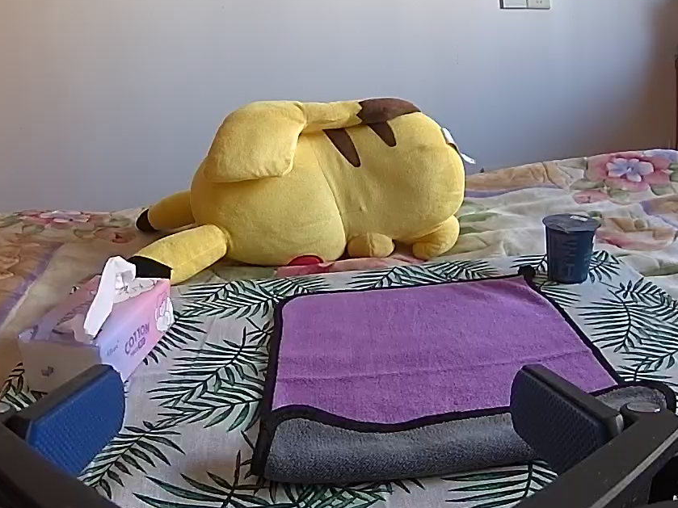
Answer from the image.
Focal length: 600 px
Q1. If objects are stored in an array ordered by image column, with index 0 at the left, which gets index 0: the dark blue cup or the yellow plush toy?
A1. the yellow plush toy

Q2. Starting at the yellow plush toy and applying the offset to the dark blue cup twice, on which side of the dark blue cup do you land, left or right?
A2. right

